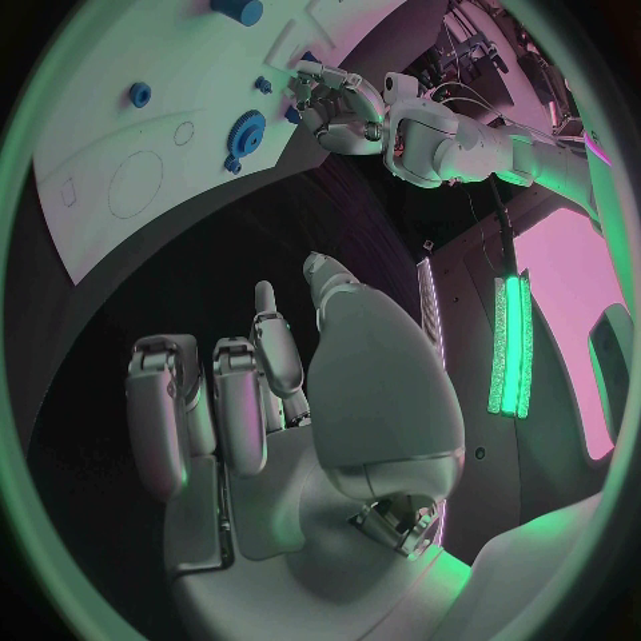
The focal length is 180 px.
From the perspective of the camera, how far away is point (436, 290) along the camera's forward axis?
2027mm

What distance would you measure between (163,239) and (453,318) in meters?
2.188

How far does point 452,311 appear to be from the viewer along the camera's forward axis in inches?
64.77

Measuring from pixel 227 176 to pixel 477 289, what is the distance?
2.236 meters

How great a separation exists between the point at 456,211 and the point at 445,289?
1.010 metres

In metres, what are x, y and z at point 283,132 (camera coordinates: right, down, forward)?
(-0.061, -0.290, 0.274)

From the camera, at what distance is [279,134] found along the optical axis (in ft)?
0.880

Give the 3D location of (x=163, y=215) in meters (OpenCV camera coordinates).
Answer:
(-0.226, -0.125, 0.195)

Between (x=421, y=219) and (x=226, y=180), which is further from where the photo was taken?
(x=421, y=219)

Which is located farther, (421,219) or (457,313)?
(421,219)

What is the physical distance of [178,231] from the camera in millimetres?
250

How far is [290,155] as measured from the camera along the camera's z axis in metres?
0.427

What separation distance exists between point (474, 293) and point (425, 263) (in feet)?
3.754

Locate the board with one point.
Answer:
[120, 135]

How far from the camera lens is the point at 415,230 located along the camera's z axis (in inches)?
96.87

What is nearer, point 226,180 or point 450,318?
point 226,180

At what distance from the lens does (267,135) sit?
0.800 feet

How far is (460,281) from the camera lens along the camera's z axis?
172.9cm
